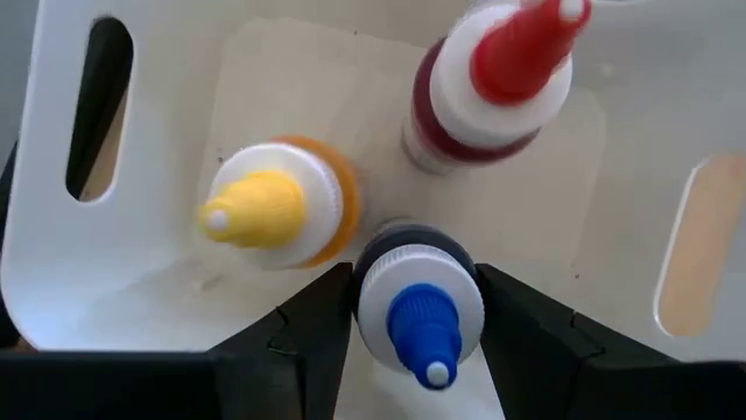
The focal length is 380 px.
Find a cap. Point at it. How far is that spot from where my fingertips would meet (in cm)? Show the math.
Where the fingertips would meet: pixel (411, 279), depth ≈ 11.0 cm
Cap: pixel (525, 47), depth ≈ 6.4 cm
Forward = object depth − fingertip depth = 6.4 − 11.0 = -4.6 cm
Right of the fingertips ≈ 1.5 cm
Down from the fingertips ≈ -4.7 cm
Total distance = √(forward² + right² + down²) = √((-4.6)² + 1.5² + (-4.7)²) = 6.7 cm
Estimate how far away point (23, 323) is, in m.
0.098
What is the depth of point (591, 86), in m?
0.167
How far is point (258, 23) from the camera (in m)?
0.165
